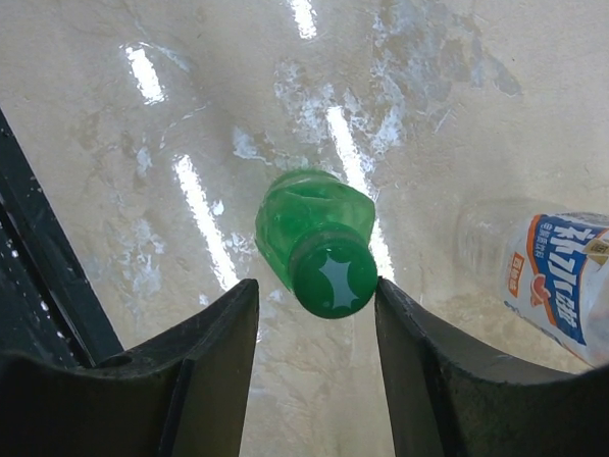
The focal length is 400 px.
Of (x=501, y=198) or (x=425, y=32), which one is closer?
(x=425, y=32)

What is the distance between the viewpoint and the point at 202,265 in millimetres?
295

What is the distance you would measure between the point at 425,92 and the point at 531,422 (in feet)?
0.88

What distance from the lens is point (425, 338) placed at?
0.09 m

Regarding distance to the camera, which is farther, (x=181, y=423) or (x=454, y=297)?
(x=454, y=297)

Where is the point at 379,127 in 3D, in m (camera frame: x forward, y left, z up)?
(0.281, -0.053, 0.071)

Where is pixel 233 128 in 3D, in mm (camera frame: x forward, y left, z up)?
(277, 49, 68)

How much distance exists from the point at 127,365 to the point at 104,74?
0.829 feet

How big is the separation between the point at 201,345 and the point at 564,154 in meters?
0.31

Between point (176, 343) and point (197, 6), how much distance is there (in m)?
0.24

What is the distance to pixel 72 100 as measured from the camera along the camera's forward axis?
0.883 ft

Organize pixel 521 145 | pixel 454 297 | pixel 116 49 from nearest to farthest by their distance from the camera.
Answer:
1. pixel 116 49
2. pixel 521 145
3. pixel 454 297

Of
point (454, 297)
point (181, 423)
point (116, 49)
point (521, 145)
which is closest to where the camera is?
point (181, 423)

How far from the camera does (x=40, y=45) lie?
0.26 meters

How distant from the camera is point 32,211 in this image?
283 millimetres

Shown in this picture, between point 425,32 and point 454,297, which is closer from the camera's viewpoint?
point 425,32

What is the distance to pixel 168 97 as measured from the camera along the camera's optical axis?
0.27 metres

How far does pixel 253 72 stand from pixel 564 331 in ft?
0.77

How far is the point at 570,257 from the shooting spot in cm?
17.7

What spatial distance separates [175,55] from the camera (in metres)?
0.27

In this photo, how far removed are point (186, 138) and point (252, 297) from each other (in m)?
0.18

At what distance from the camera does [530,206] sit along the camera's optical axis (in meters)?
0.25

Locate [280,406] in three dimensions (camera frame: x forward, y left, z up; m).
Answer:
(0.321, 0.020, -0.144)
